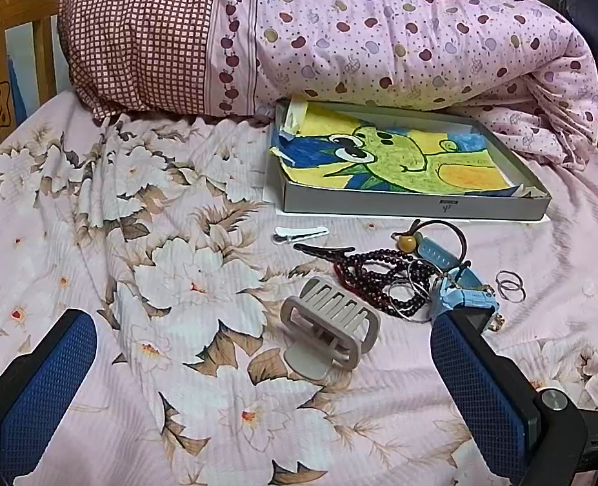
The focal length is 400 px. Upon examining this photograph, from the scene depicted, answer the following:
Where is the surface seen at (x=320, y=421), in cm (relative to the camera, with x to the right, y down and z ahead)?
(1.4, 10.2, 21.0)

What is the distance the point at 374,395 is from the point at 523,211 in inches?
12.76

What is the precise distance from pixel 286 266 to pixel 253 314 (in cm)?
6.3

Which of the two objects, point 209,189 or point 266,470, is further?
point 209,189

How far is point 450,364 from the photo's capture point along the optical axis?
0.329ft

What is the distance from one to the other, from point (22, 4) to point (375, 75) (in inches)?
21.47

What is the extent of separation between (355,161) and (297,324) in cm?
30.3

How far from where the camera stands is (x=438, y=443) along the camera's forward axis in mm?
210

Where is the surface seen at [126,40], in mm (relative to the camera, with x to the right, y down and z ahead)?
(-232, -272, 451)

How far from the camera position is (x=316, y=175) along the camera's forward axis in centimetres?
46.2

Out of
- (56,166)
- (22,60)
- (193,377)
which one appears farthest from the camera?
(22,60)

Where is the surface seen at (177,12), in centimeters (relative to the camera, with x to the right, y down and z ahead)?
(-15.9, -30.8, 44.9)

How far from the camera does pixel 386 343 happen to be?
0.894ft

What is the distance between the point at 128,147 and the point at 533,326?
498 mm

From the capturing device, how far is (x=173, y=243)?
0.33 metres

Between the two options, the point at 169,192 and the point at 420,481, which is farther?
the point at 169,192

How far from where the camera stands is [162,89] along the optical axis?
1.653 ft

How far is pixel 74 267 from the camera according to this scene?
264 millimetres

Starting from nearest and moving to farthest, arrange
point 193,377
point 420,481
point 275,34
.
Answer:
point 420,481
point 193,377
point 275,34

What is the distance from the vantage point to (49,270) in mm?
269

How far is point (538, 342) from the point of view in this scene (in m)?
0.25

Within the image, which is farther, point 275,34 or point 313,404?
point 275,34

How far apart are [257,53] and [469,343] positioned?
477 mm
